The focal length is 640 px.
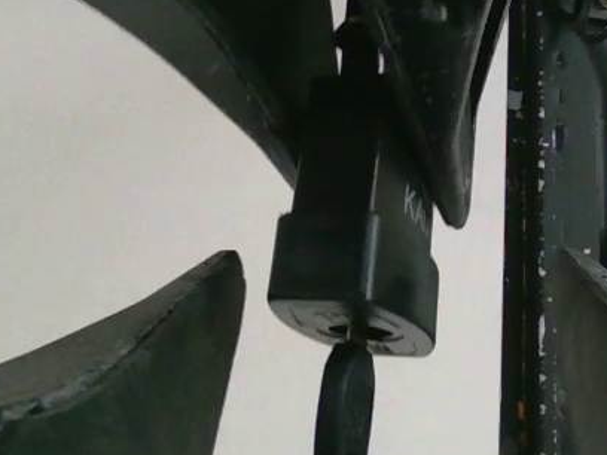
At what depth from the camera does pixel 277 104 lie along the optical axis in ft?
0.405

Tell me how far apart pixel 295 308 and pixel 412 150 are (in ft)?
0.131

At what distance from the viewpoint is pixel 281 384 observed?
0.361 meters

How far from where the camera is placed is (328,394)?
0.117m

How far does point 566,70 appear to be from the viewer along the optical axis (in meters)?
0.387

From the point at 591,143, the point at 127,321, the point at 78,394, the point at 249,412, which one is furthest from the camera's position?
the point at 591,143

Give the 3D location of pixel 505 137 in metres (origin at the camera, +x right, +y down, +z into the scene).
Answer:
(0.129, -0.057, 0.392)

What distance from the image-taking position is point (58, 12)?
37.1 cm

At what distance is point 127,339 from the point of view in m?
0.098

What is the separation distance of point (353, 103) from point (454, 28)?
0.111 feet

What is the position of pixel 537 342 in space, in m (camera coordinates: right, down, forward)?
(0.141, 0.070, 0.373)

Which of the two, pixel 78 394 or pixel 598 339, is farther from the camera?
pixel 598 339

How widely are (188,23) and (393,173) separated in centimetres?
4.5

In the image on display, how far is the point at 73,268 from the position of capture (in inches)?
14.13

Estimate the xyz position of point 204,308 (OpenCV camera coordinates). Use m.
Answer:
(-0.018, 0.015, 0.125)

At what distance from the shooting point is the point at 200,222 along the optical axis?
0.366m

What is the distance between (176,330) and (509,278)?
0.998ft

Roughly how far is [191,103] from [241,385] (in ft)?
0.520

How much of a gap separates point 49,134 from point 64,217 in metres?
0.046

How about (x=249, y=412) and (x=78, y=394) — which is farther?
(x=249, y=412)

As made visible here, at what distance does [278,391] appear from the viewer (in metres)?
0.361

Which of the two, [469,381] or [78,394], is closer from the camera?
[78,394]

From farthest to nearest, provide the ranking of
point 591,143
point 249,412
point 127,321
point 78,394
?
1. point 591,143
2. point 249,412
3. point 127,321
4. point 78,394
